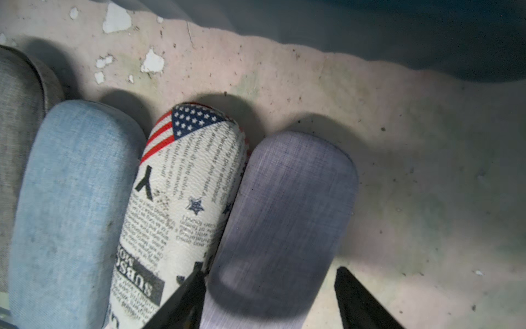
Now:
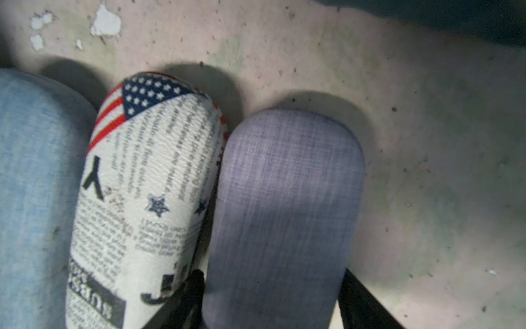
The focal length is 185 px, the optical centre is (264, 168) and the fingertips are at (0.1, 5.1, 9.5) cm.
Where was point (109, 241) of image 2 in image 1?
[155, 232]
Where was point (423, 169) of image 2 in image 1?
[410, 179]
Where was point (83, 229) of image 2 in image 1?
[133, 223]
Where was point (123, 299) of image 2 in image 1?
[163, 279]
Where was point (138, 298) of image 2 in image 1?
[174, 280]
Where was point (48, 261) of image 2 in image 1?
[102, 248]
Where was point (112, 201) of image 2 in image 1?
[159, 201]
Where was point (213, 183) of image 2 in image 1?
[237, 188]
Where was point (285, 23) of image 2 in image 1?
[292, 62]
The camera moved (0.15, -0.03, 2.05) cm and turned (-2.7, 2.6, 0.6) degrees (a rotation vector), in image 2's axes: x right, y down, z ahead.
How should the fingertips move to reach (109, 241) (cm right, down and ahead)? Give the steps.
In image 1: (155, 232)
Lens distortion: small
Without the rotation = (155, 232) rotated by (2.7, -2.6, -0.6) degrees = (146, 225)
Disparity in x = 146 - 109 = 37 px
Pixels from centre = 146 - 264 = -118 px
Depth = (focal length × move right - pixels from centre × move ahead) / disparity = (185 × 0.15 - (-118) × 2.05) / 37 = (27.75 - (-241.9)) / 37 = 269.65 / 37 = 7.3 cm
Right of the camera ≈ -6.1 cm
Down from the camera ≈ 2.7 cm
Offset = (right, down, depth) - fingertips = (-6.1, 2.7, 7.3) - (0.1, 5.1, 9.5) = (-6.2, -2.4, -2.2) cm
Between the fingers? no
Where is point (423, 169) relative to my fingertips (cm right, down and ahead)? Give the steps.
In image 1: (410, 179)
Lens distortion: small
Without the rotation = (410, 179) rotated by (2.7, -2.6, -0.6) degrees = (397, 169)
Disparity in x = 397 - 423 = -26 px
Pixels from centre = 397 - 264 = 133 px
Depth = (focal length × move right - pixels from centre × move ahead) / disparity = (185 × 0.15 - 133 × 2.05) / (-26) = (27.75 - 272.65) / (-26) = -244.9 / (-26) = 9.4 cm
Right of the camera = (x - centre x) × depth / focal length = (423 - 264) × 9.4 / 185 = 8.1 cm
Down from the camera = (y - centre y) × depth / focal length = (169 - 168) × 9.4 / 185 = 0.1 cm
Offset = (right, down, depth) - fingertips = (8.1, 0.1, 9.4) - (0.1, 5.1, 9.5) = (8.0, -5.0, -0.1) cm
Between the fingers? no
